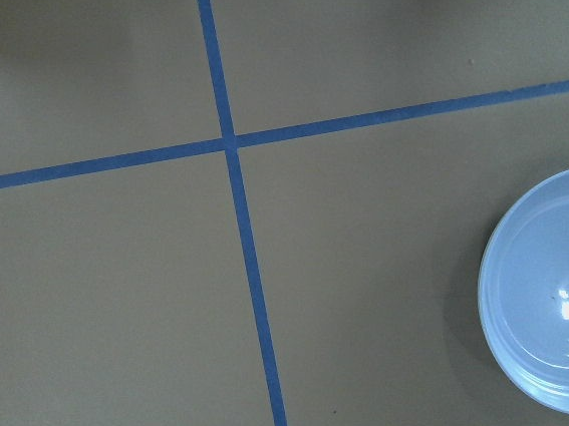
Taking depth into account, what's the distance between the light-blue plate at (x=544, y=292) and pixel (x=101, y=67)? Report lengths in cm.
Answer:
about 40.0cm
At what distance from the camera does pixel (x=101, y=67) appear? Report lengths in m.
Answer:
about 0.353m
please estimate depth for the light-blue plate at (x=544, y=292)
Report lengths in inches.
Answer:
about 15.5in
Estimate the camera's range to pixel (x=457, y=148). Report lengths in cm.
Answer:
about 38.5cm
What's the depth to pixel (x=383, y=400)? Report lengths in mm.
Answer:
about 383mm
